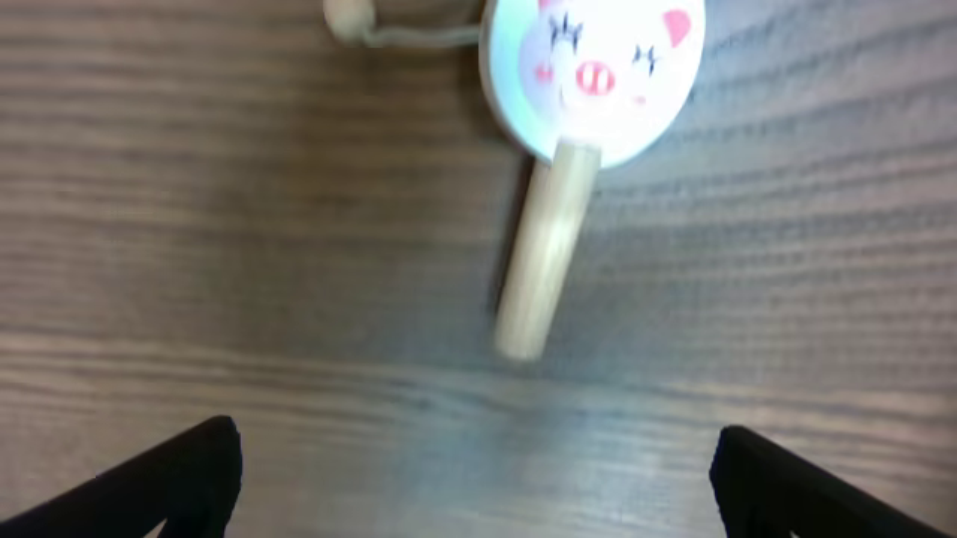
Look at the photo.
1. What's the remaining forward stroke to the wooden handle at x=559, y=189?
1.7 in
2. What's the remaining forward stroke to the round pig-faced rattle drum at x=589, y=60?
1.8 in
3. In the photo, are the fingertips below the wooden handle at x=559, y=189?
yes
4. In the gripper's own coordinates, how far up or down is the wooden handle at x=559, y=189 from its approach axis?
up 1.5 in
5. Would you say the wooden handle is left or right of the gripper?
right
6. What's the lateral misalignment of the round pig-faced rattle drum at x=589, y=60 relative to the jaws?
right 1.0 in
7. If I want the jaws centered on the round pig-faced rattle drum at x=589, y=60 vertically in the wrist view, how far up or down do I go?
up 2.6 in
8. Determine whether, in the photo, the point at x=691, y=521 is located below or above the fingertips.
below
